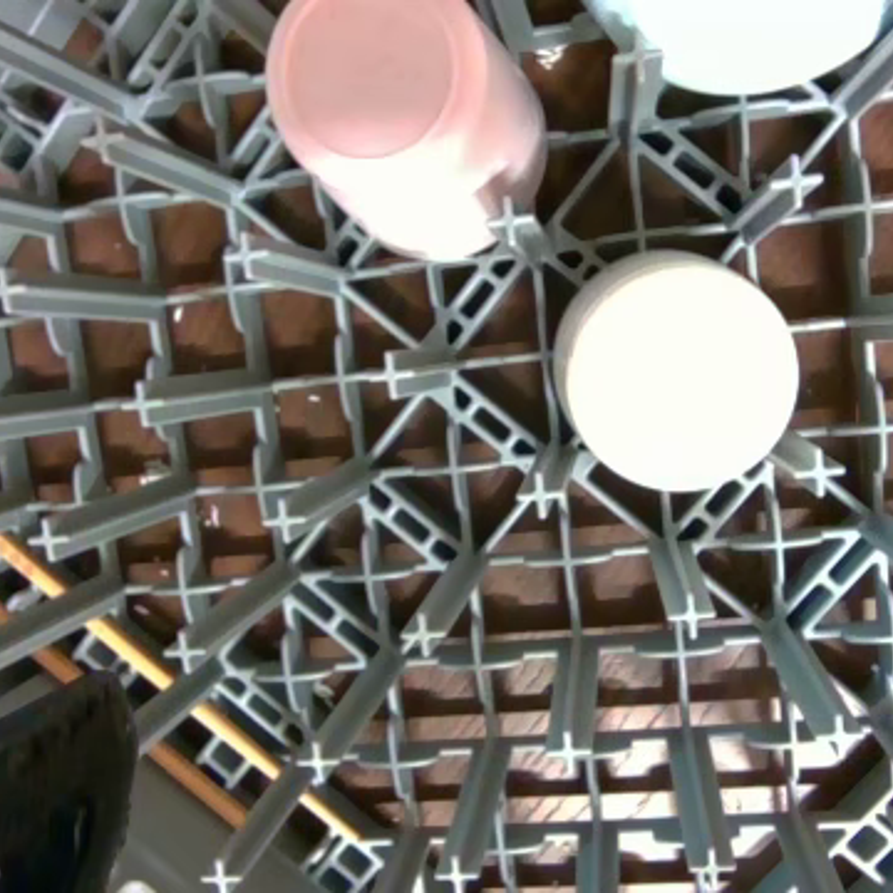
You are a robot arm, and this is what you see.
Let me know the depth of the pink cup at [410, 120]. (in centimeters) Round it. Reply in plain English.
About 19 cm from the camera.

Which way must you shift to be aligned with the pink cup at [410, 120]: left or right? Reply in plain English.
left

image from the wrist: is it up or down to get on the pink cup at [410, 120]
Reply in plain English.
Move up in the image.

